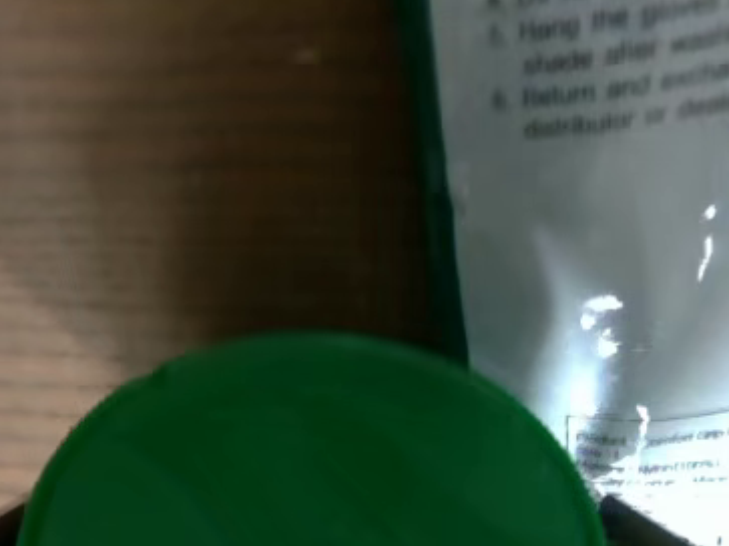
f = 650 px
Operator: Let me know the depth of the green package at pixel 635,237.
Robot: 8.3 centimetres.
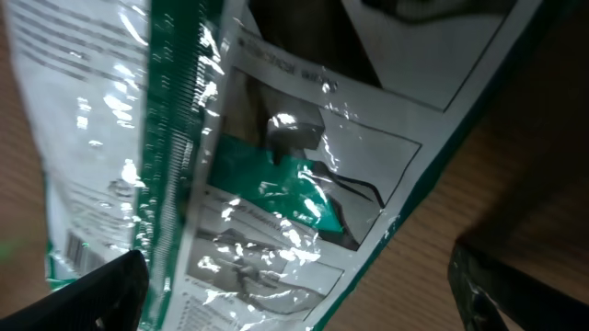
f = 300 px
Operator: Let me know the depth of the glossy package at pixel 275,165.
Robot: 9.0 centimetres.
